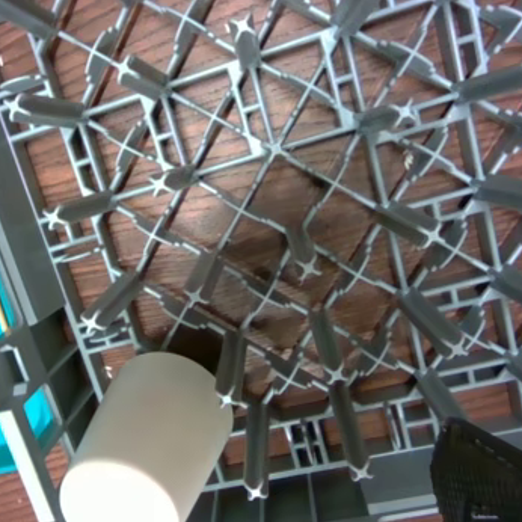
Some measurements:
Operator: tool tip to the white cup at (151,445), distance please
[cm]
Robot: 13.6 centimeters from the fingertips.
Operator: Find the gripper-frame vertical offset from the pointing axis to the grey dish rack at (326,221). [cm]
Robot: You'd move 2.7 centimeters down.
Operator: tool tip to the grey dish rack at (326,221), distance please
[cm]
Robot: 22.1 centimeters from the fingertips.
